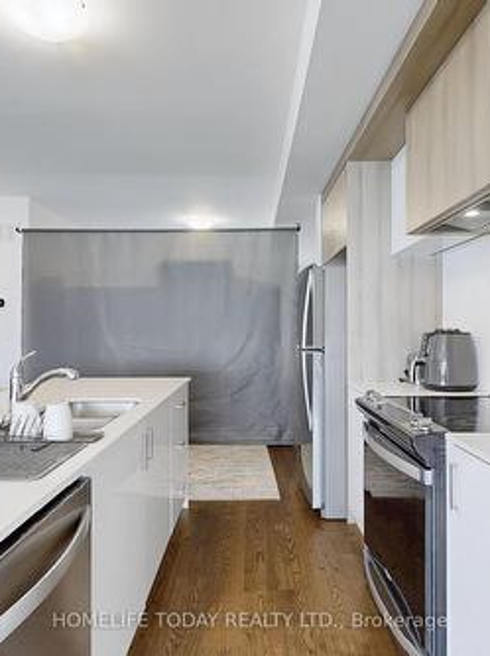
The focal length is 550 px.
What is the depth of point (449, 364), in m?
2.604
